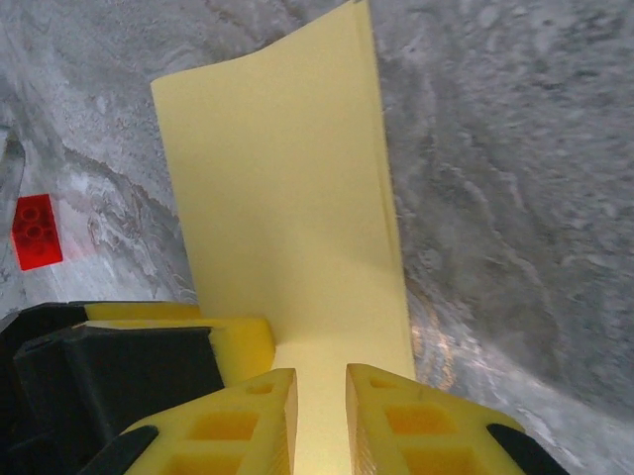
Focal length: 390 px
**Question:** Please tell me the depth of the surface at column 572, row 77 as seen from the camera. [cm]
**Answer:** 7.5

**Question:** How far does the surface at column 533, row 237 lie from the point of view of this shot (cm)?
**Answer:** 8.6

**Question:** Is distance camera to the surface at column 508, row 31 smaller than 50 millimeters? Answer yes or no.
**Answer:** No.

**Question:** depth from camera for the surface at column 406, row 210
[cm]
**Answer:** 10.6

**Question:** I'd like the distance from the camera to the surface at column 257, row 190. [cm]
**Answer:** 14.2

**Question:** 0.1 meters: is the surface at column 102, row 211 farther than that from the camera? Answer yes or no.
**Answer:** Yes.

